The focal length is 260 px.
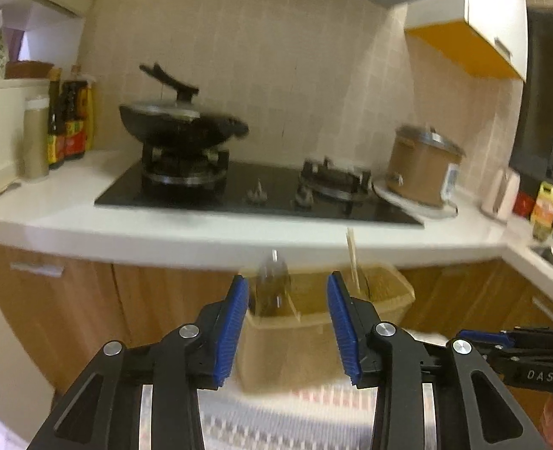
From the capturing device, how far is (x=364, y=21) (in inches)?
29.78

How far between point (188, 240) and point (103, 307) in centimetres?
24.6

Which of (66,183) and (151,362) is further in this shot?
(66,183)

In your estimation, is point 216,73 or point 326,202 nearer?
point 326,202

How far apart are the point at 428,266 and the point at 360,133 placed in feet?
2.093

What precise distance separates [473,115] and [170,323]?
1554 mm

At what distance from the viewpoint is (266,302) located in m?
0.259

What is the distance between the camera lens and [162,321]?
0.440 metres

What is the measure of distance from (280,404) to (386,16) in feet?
4.149

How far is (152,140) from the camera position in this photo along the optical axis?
0.501 m

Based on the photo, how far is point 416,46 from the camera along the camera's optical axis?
0.832m

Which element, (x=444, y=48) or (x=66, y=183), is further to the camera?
(x=444, y=48)

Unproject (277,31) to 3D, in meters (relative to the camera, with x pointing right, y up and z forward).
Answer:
(-0.006, 0.676, 0.734)

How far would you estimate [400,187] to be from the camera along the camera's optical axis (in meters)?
0.807

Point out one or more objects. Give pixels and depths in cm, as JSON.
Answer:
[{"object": "spoon", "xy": [272, 288], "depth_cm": 26.4}, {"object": "tan caddy", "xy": [289, 354], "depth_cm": 24.0}, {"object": "lidded wok", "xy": [180, 123], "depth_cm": 45.2}, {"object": "white counter", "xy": [128, 228], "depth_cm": 34.8}, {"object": "black hob", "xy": [246, 194], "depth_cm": 55.2}, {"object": "rice cooker", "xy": [424, 167], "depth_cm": 73.5}]

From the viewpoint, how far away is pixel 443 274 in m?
0.586

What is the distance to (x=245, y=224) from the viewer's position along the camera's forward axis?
0.431 m

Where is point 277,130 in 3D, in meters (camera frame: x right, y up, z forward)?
(0.003, 0.342, 0.906)
